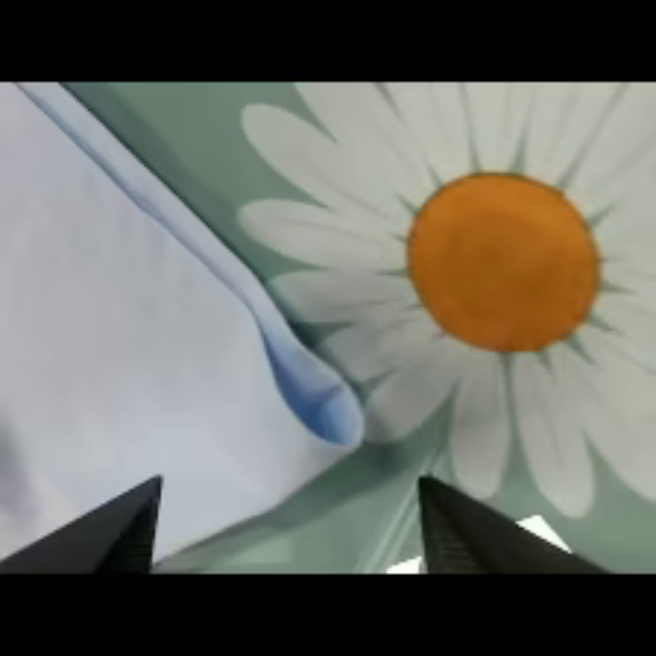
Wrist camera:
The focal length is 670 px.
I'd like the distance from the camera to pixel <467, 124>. Roughly 5.2 inches from the viewpoint.
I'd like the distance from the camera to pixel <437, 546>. Roughly 7.0 inches from the viewpoint.
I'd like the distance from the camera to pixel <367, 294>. Roughly 6.3 inches from the viewpoint.
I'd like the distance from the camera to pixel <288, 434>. Roughly 7.7 inches from the viewpoint.
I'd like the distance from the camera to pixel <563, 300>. Roughly 5.4 inches from the viewpoint.
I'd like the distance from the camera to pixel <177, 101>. Roughly 6.4 inches from the viewpoint.
